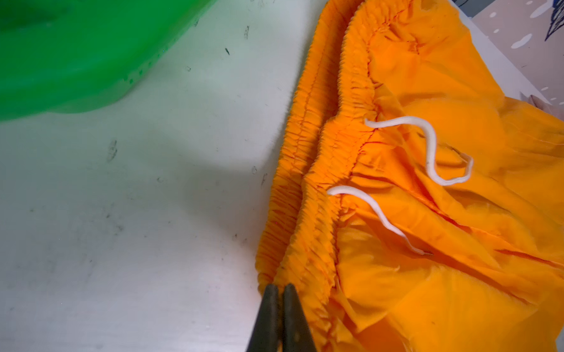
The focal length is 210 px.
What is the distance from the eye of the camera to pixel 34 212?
0.361ft

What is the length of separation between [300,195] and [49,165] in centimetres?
15.0

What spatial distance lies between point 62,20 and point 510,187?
0.42 meters

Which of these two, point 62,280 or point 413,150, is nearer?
point 62,280

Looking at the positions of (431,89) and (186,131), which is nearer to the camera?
(186,131)

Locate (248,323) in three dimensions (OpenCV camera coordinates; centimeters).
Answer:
(-2.4, 9.6, 15.0)

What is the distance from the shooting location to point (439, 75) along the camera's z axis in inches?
10.00

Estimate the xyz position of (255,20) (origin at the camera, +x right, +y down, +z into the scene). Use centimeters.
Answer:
(-2.3, -12.6, 18.2)

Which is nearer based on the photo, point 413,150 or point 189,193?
point 189,193

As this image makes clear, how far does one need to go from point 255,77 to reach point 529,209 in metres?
0.33

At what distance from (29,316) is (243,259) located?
0.11 metres

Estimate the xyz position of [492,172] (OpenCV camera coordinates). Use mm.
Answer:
(271, -5, 280)

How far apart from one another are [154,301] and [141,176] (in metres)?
0.07

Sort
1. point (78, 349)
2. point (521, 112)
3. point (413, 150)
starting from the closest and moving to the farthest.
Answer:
1. point (78, 349)
2. point (413, 150)
3. point (521, 112)

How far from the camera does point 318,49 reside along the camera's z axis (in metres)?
0.20

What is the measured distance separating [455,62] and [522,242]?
0.20 meters

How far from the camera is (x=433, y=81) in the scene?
0.25m

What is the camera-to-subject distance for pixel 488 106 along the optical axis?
28.1 cm

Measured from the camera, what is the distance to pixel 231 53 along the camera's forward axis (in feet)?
0.55

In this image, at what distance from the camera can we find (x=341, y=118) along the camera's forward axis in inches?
6.91

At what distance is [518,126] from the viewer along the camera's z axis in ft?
1.02

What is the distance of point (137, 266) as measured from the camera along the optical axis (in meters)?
0.13

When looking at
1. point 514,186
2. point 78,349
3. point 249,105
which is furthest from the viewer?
point 514,186
